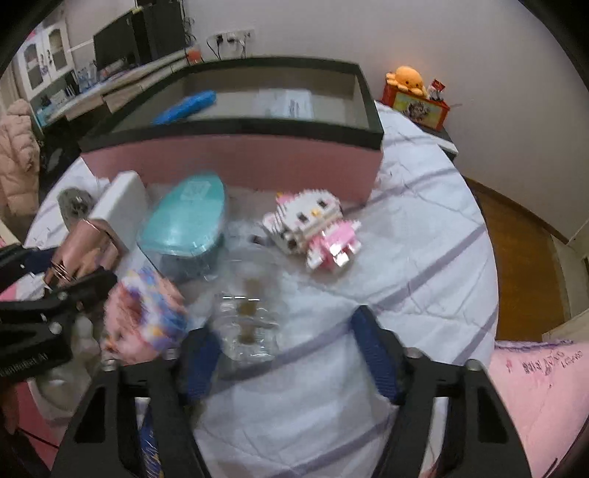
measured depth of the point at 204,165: 15.3 centimeters
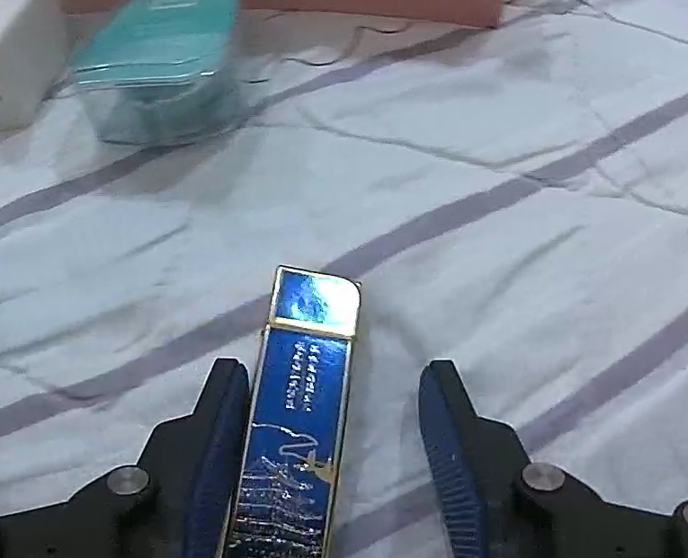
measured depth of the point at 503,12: 19.3 centimeters
